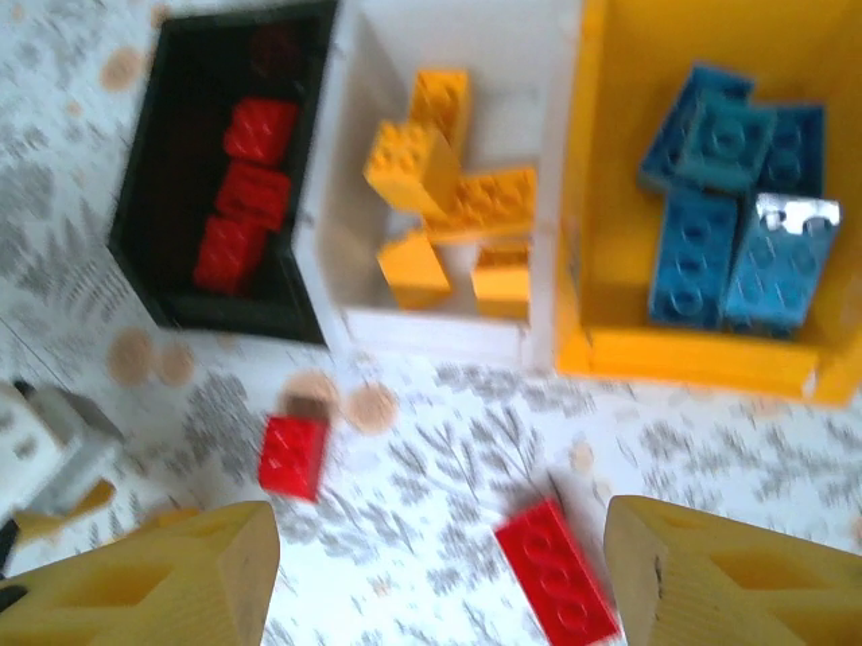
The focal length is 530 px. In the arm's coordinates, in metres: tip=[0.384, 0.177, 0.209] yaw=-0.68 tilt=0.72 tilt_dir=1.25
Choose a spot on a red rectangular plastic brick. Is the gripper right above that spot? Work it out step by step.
Red rectangular plastic brick: pixel (546, 559)
Going straight down, the gripper lands at: (549, 470)
Offset right in the picture ≈ -0.003 m
Offset up in the picture ≈ -0.040 m
Picture right, in the arm's axes = (cos(yaw), sin(yaw)) = (cos(-0.68), sin(-0.68)) = (0.778, -0.629)
Picture up, in the arm's axes = (-sin(yaw), cos(yaw)) = (0.629, 0.778)
Move = offset right × picture right + offset up × picture up = -0.003 × (0.778, -0.629) + (-0.040) × (0.629, 0.778) = (-0.027, -0.029) m
Goal = tip + move = (0.384, 0.177) + (-0.027, -0.029) = (0.357, 0.148) m
Distance to move = √((-0.027)² + (-0.029)²) = 0.040 m
Lined up (within 0.02 m)? 0.040 ≥ 0.02, so no
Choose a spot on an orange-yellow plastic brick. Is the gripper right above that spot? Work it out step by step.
Orange-yellow plastic brick: pixel (414, 168)
Going straight down, the gripper lands at: (549, 470)
Offset right in the picture ≈ -0.047 m
Offset up in the picture ≈ 0.143 m
Picture right, in the arm's axes = (cos(yaw), sin(yaw)) = (cos(-0.68), sin(-0.68)) = (0.778, -0.629)
Picture up, in the arm's axes = (-sin(yaw), cos(yaw)) = (0.629, 0.778)
Move = offset right × picture right + offset up × picture up = -0.047 × (0.778, -0.629) + 0.143 × (0.629, 0.778) = (0.053, 0.141) m
Goal = tip + move = (0.384, 0.177) + (0.053, 0.141) = (0.437, 0.318) m
Distance to move = √(0.053² + 0.141²) = 0.151 m
Lined up (within 0.02 m)? 0.151 ≥ 0.02, so no
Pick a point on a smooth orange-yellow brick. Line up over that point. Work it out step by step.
Smooth orange-yellow brick: pixel (441, 101)
Going straight down, the gripper lands at: (549, 470)
Offset right in the picture ≈ -0.044 m
Offset up in the picture ≈ 0.206 m
Picture right, in the arm's axes = (cos(yaw), sin(yaw)) = (cos(-0.68), sin(-0.68)) = (0.778, -0.629)
Picture up, in the arm's axes = (-sin(yaw), cos(yaw)) = (0.629, 0.778)
Move = offset right × picture right + offset up × picture up = -0.044 × (0.778, -0.629) + 0.206 × (0.629, 0.778) = (0.095, 0.188) m
Goal = tip + move = (0.384, 0.177) + (0.095, 0.188) = (0.479, 0.365) m
Distance to move = √(0.095² + 0.188²) = 0.211 m
Lined up to begin with (within 0.02 m)? 0.211 ≥ 0.02, so no
